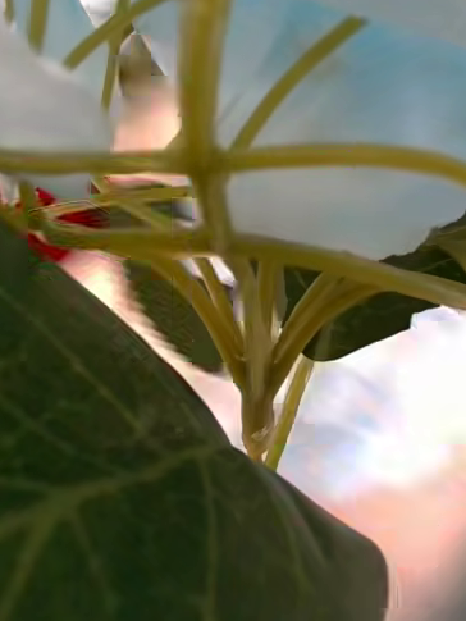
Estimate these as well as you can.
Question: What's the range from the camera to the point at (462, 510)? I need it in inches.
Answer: That's 8.5 in.

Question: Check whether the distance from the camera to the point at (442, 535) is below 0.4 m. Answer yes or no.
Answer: Yes.

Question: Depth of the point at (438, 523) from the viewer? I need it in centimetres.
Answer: 22.0 cm from the camera.

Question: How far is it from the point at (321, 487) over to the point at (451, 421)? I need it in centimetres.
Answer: approx 7.1 cm

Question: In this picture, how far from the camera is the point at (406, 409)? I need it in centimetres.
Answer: Its depth is about 23.8 cm.

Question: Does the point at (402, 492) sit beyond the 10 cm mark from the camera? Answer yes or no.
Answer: Yes.

